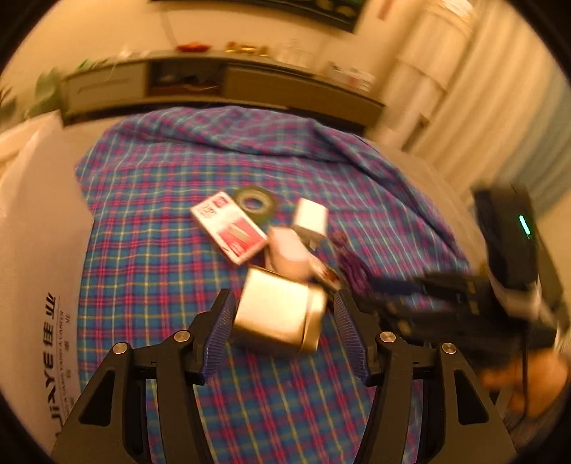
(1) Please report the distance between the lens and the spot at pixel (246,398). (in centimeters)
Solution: 12 centimeters
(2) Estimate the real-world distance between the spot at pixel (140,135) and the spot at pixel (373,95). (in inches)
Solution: 79 inches
